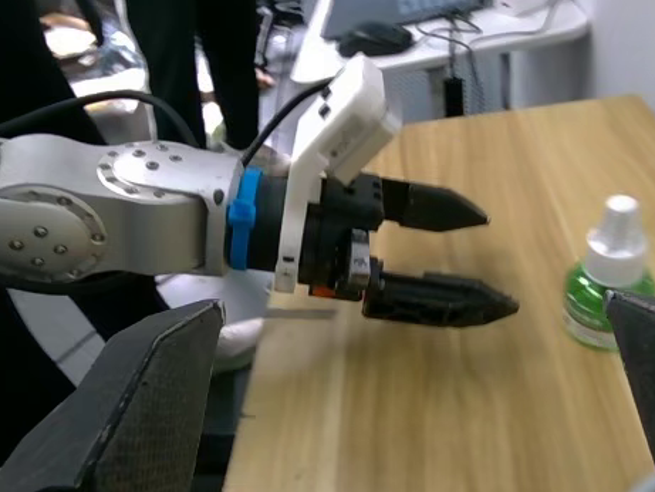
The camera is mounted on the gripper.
Is the distance from the camera to the surface at (512, 184) smaller than the distance from the camera to the surface at (544, 414)? Answer: Nope.
Guess how far the surface at (309, 451) is from the lens. Say it as you would aloud. Answer: Twenty-six centimetres.
quick check: the surface at (313, 407) or the surface at (198, 323) closer to cam? Answer: The surface at (198, 323).
The surface at (71, 438) — depth? Say it as you would aloud. Answer: Six centimetres.
